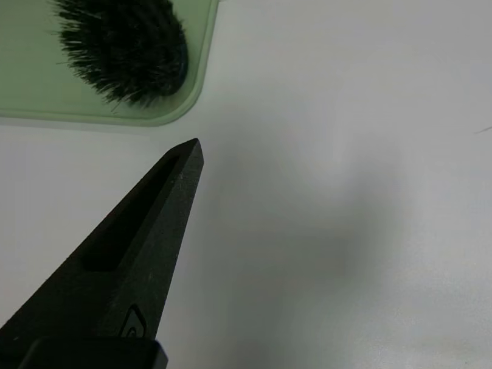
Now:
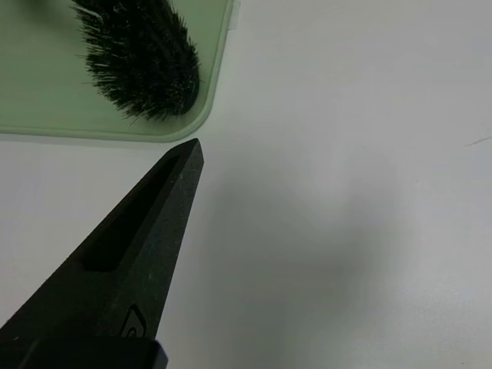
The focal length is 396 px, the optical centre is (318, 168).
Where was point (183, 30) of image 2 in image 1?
[169, 4]
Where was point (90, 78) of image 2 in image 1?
[65, 57]
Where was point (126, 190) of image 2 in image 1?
[111, 178]
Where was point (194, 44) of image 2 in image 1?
[181, 20]
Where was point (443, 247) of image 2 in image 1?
[448, 238]
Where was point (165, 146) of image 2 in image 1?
[155, 134]
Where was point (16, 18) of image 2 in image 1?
out of view
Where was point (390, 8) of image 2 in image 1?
out of view
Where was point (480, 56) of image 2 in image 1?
[490, 33]
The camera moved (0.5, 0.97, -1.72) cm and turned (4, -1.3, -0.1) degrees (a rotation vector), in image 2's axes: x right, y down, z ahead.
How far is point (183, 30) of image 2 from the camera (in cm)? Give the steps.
Match in image 1: (169, 4)
Lens distortion: small
Corrected for the turn = (169, 4) rotated by (-4, 1.3, 0.1) degrees = (183, 36)
Shift in y = 36 - 30 = 6 px, too small to triangulate
Depth by eye ≈ 25.4 cm
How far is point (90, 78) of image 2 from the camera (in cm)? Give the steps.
Match in image 1: (65, 57)
Lens distortion: small
Corrected for the turn = (65, 57) rotated by (-4, 1.3, 0.1) degrees = (82, 87)
Shift in y = 87 - 78 = 9 px, too small to triangulate
Depth by eye ≈ 31.5 cm
